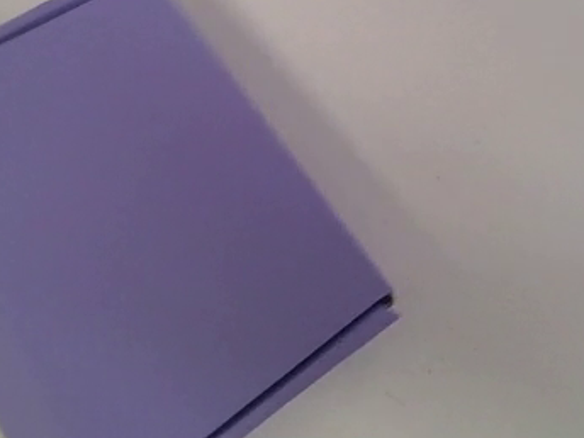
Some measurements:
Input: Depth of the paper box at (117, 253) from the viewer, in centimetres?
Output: ~19.9 cm.
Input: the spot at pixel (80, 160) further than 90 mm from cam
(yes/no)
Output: Yes.
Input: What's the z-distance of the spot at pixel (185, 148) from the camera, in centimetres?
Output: ~21.2 cm.
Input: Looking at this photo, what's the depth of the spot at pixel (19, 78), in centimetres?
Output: ~20.8 cm.
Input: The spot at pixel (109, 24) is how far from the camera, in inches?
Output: ~8.6 in.
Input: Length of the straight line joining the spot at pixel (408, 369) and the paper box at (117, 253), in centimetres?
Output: ~11.5 cm.
